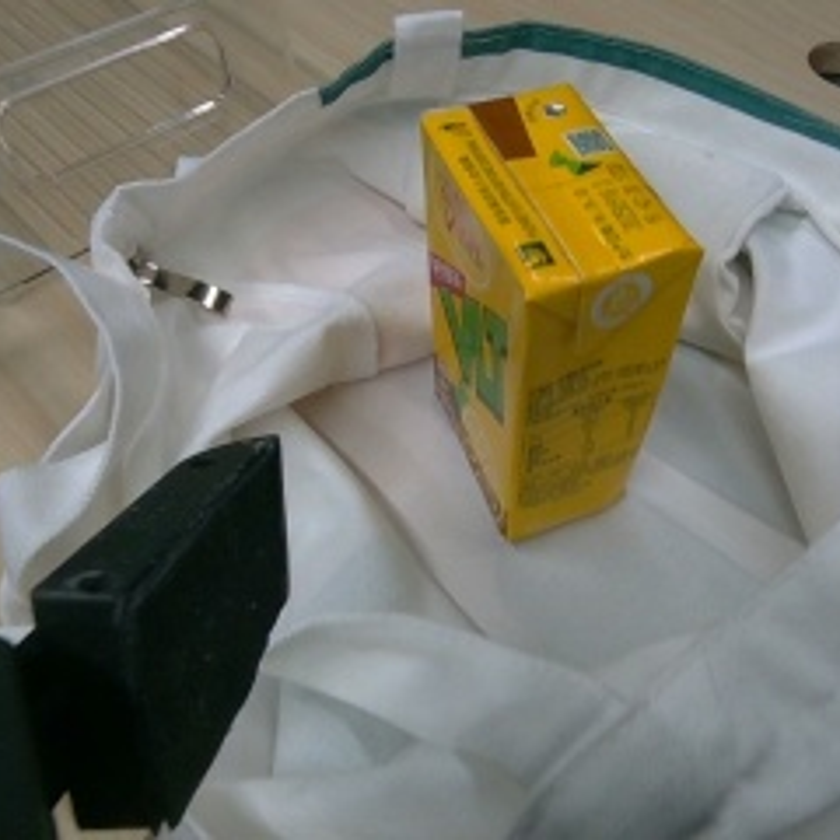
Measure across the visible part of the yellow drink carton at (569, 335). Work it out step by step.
Physical size ≈ 11.8 cm
Opposite edges: (555, 85), (580, 515)
Size in the image = sqrt((580 - 555)^2 + (515 - 85)^2) = 431 px
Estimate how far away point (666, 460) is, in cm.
25.0
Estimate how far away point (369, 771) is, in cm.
14.6
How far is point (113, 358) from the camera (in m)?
0.190
